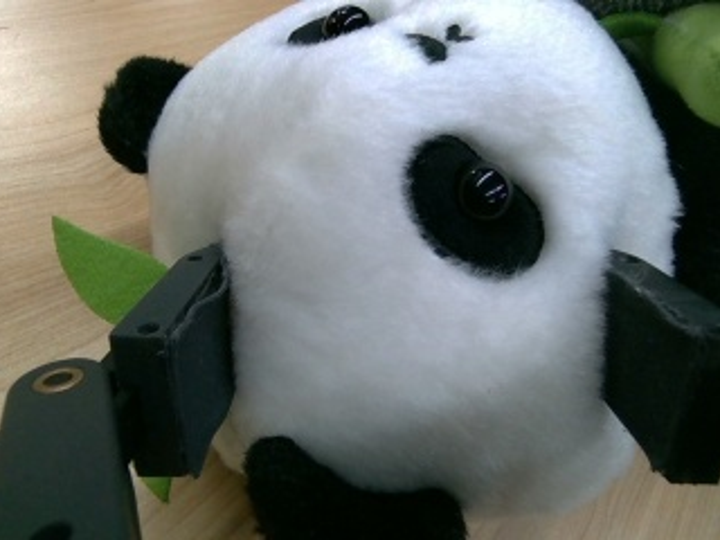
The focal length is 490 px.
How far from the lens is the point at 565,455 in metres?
0.091

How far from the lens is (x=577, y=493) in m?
0.091

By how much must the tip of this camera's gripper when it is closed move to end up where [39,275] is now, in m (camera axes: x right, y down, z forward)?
(-0.102, 0.000, 0.029)

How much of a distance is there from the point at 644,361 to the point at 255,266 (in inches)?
2.54

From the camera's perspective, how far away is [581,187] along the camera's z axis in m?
0.093

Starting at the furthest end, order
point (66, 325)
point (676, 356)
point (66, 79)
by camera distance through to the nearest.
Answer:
point (66, 79) > point (66, 325) > point (676, 356)

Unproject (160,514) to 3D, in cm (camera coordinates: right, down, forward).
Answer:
(-4.8, 5.9, 11.8)

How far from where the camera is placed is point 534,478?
0.096m

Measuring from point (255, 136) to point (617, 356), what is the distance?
3.16 inches

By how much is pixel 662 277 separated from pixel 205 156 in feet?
0.312

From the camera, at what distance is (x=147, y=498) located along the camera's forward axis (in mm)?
118

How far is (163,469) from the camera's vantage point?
0.237ft

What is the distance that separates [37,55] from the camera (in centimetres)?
18.9

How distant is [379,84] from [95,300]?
0.327 ft

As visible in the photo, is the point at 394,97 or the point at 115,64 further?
the point at 115,64

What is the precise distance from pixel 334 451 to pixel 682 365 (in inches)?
2.08

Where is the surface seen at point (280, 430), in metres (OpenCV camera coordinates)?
(-0.014, 0.027, 0.083)

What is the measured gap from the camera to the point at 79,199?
0.522 feet

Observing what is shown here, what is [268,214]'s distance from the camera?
0.315 feet

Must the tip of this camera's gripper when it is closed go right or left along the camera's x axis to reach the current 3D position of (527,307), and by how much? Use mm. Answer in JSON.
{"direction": "right", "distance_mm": 21}

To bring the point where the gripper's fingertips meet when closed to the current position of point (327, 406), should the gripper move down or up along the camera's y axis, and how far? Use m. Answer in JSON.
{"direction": "down", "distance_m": 0.021}

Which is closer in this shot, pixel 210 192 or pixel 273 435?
pixel 273 435

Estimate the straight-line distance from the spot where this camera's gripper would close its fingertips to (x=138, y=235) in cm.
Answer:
9.5

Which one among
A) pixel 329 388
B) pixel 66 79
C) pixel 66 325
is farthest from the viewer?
pixel 66 79

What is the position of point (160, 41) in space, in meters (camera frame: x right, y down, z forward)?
(-0.090, -0.103, 0.219)

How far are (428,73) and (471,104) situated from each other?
0.41 inches

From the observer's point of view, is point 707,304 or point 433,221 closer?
point 707,304
